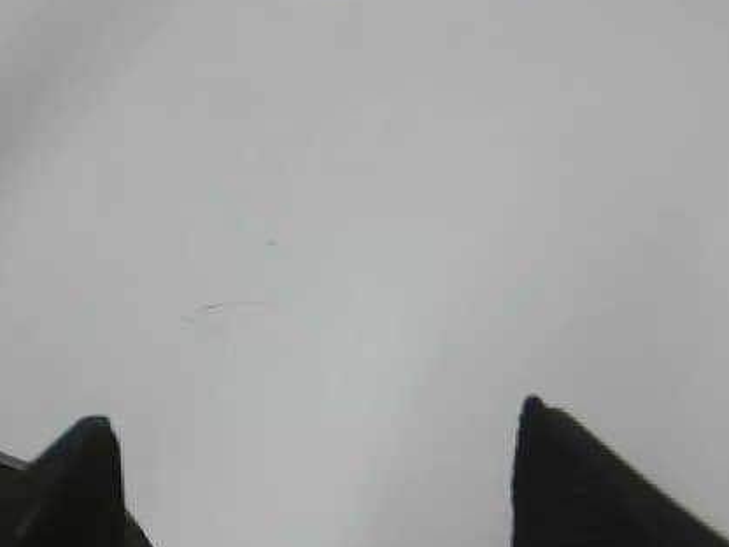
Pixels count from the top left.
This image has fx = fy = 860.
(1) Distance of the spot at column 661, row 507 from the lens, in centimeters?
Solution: It's roughly 9.1 cm from the lens.
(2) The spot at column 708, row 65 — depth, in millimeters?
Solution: It's about 488 mm away.
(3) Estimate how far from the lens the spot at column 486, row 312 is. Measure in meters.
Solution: The spot at column 486, row 312 sits about 0.392 m away.
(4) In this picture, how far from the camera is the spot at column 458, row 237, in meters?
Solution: 0.417 m or so.
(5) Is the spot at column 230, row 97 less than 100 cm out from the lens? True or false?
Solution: True
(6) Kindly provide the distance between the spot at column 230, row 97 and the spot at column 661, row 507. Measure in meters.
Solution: About 0.411 m, straight-line.
